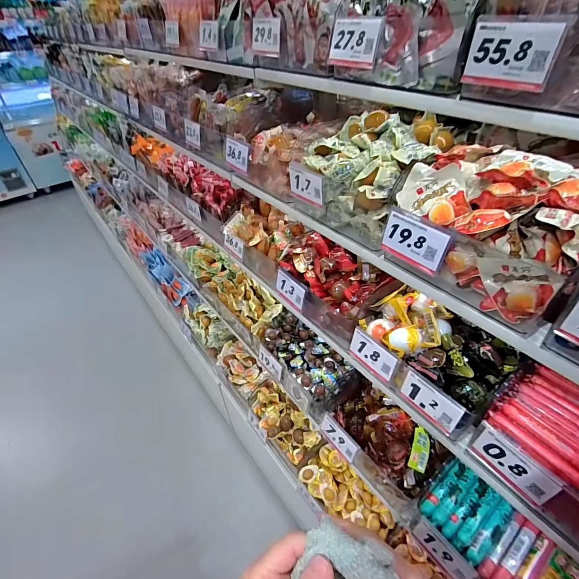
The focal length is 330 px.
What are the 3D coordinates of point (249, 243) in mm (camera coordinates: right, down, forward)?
(-102, -118, 829)

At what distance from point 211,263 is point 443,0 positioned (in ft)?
2.890

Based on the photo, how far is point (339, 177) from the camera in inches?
21.63

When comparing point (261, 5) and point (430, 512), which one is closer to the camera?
point (430, 512)

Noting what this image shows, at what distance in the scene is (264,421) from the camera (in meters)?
0.940

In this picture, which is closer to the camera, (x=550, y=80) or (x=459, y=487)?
(x=550, y=80)

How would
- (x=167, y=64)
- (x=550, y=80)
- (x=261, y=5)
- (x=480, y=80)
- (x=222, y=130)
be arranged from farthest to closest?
(x=167, y=64)
(x=222, y=130)
(x=261, y=5)
(x=480, y=80)
(x=550, y=80)

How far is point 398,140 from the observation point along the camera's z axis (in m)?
0.533

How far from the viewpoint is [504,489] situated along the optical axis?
47.7cm

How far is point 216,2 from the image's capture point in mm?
793

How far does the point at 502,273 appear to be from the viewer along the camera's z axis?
1.311 feet

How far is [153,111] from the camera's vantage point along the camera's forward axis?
105.9 centimetres

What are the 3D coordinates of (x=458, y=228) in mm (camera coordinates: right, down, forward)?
(205, -73, 395)

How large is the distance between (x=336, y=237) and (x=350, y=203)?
0.275 feet

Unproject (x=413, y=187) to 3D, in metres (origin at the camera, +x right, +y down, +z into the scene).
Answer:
(0.177, -0.145, 0.465)

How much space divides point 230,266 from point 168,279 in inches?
18.73

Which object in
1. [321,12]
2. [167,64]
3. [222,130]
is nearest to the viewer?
[321,12]

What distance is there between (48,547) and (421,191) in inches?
104.74

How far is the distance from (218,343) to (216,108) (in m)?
0.746

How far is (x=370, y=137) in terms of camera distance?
0.589 meters

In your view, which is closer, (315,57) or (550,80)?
(550,80)

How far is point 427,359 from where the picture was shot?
20.56 inches

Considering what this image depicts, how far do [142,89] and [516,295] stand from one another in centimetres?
124.6
